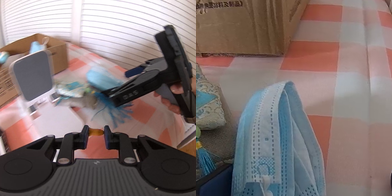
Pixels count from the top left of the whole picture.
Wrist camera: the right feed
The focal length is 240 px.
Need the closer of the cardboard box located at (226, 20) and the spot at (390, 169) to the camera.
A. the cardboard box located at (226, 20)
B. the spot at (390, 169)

B

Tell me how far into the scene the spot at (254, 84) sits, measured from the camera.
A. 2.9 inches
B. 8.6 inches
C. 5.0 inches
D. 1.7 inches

B

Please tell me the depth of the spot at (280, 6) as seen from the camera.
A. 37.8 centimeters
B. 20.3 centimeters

B

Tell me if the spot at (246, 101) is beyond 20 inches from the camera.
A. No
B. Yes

A

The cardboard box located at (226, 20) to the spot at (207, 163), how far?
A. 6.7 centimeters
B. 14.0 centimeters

B

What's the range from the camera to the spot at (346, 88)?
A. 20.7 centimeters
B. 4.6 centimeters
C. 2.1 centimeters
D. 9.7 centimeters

A

